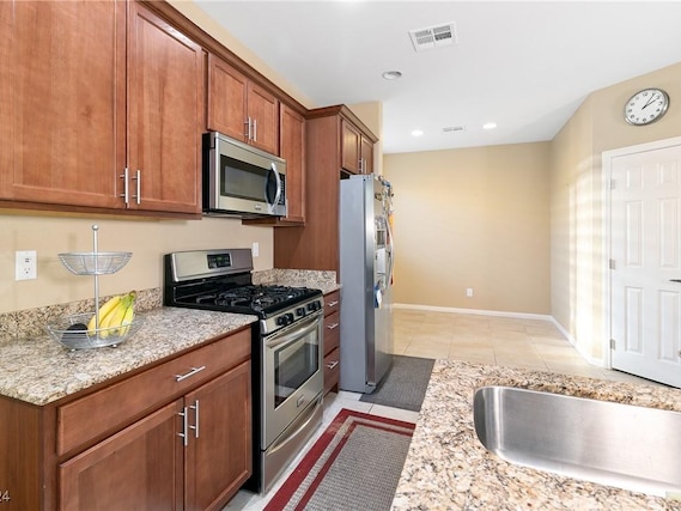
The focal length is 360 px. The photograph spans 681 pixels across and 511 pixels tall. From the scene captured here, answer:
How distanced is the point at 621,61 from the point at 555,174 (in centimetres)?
225

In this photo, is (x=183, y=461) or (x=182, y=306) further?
(x=182, y=306)

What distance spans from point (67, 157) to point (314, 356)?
1705 millimetres

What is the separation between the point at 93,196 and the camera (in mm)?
1372

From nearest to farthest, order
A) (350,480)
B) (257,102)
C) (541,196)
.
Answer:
(350,480)
(257,102)
(541,196)

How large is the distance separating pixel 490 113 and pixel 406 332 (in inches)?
115

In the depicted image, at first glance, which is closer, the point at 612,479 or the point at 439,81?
the point at 612,479

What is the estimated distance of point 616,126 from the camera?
140 inches

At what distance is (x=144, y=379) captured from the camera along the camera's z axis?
1206 mm

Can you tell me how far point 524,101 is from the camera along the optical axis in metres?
3.94

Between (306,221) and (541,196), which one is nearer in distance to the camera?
(306,221)

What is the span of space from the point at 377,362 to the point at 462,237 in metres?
3.48

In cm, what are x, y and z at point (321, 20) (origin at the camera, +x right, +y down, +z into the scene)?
(-13, -156, 237)

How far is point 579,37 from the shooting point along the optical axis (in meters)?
2.72

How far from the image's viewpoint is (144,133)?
159 cm

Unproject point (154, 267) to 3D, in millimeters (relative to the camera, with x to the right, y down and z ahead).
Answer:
(-1053, 68, 1975)

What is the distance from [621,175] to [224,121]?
11.9ft

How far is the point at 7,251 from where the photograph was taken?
1336mm

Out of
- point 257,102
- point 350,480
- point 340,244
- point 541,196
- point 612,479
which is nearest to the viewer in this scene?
point 612,479

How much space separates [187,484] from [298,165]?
227 cm

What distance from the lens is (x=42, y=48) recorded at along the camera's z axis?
3.91 ft

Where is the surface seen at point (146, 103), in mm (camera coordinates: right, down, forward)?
(-888, -693, 1593)

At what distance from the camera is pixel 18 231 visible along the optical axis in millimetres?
1368
